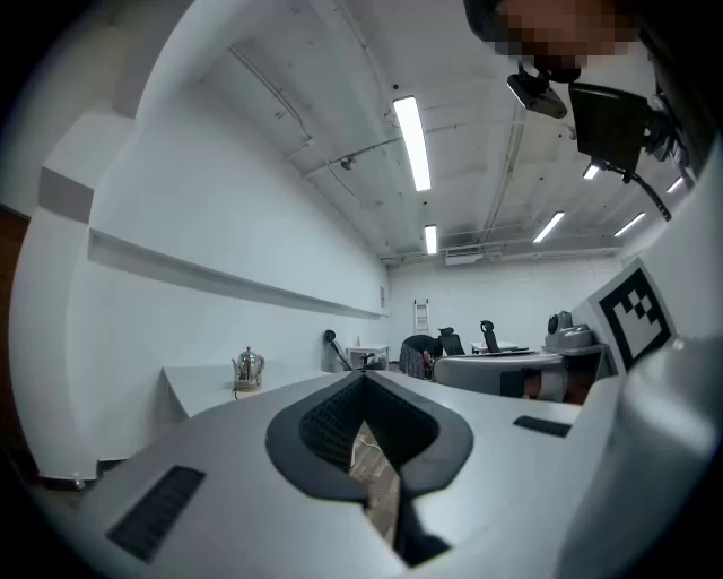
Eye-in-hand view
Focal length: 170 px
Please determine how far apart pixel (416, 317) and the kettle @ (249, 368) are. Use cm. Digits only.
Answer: 456
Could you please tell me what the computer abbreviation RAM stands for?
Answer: Random-access memory
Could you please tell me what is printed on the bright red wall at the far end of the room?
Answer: The wall at the far end of the room is white, not red.
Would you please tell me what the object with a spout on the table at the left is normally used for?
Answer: It is normally used for heating and pouring water.
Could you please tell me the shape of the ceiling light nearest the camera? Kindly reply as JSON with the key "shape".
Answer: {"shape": "long rectangle"}
